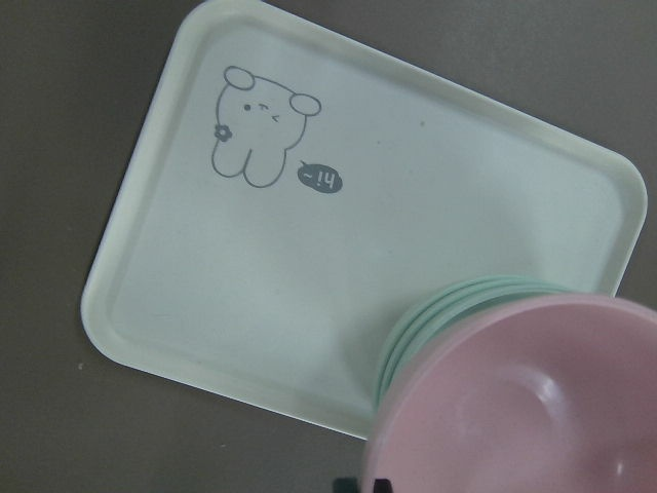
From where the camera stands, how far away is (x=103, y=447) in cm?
28.3

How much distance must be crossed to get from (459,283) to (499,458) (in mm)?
110

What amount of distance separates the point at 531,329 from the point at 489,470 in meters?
0.068

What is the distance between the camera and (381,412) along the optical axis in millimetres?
175

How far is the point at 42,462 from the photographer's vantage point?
0.919ft

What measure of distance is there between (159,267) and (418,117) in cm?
17.8

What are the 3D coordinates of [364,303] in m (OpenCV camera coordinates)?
(0.022, 0.033, 0.295)

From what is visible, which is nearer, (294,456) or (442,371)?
(442,371)

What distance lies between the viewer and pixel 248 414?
0.960 ft

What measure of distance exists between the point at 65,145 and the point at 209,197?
8.4 cm

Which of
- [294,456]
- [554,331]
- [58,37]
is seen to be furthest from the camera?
[294,456]

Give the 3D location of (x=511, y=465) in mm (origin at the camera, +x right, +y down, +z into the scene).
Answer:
(81, 96, 212)

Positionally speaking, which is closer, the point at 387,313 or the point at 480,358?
the point at 480,358

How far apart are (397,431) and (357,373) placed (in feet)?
0.347

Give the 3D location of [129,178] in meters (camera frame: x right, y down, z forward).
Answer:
(-0.111, -0.040, 0.265)

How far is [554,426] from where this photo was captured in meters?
0.213

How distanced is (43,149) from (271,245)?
5.40 inches

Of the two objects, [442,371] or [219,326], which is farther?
[219,326]

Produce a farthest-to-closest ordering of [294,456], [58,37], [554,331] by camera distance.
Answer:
[294,456] > [58,37] > [554,331]

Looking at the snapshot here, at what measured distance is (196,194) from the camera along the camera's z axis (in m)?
0.277

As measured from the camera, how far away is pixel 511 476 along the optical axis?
211 millimetres

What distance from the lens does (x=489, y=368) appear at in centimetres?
20.7

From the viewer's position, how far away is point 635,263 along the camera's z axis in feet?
1.041
